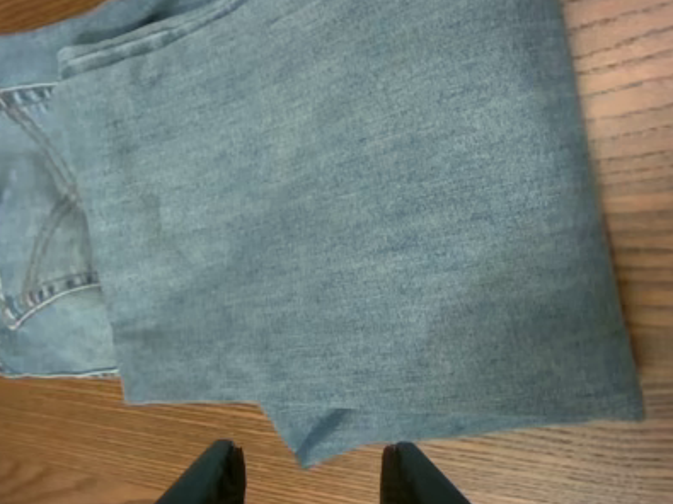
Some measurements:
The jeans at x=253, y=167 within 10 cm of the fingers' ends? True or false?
false
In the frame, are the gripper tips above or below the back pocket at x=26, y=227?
below
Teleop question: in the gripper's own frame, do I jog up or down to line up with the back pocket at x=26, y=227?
down
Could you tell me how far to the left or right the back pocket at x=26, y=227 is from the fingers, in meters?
0.171 m left
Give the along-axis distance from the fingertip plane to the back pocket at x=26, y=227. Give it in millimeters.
235 mm
